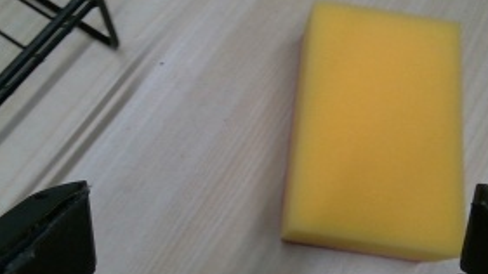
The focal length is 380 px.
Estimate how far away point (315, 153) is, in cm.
15.3
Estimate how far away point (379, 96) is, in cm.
16.2
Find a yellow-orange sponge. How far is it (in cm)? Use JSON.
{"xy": [374, 176], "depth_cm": 15.1}
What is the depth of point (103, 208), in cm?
17.2
